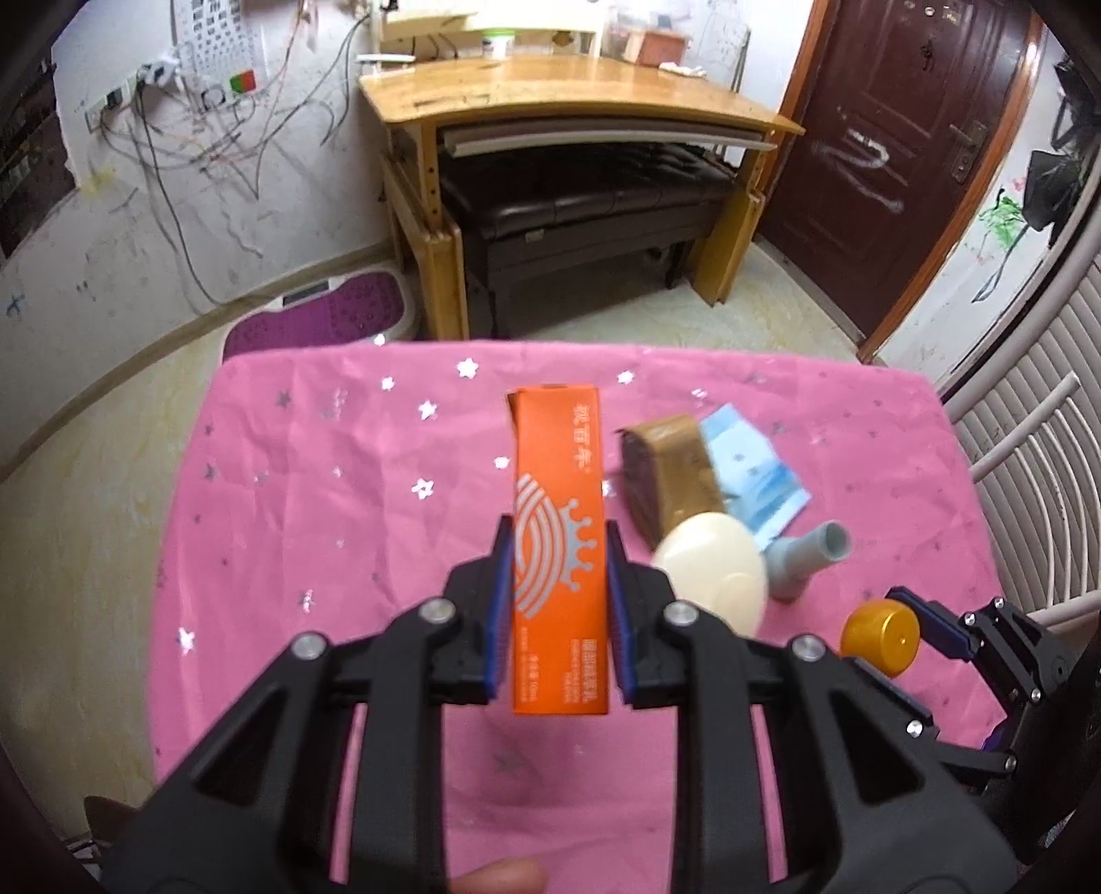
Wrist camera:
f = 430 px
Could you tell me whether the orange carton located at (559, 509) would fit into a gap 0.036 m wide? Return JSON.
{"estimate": true}
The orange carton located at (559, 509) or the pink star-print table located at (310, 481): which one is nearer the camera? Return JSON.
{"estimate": "orange carton"}
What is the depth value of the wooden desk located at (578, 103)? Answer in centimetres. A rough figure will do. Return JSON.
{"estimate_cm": 62}
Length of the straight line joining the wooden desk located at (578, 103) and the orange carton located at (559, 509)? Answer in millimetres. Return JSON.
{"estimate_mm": 817}
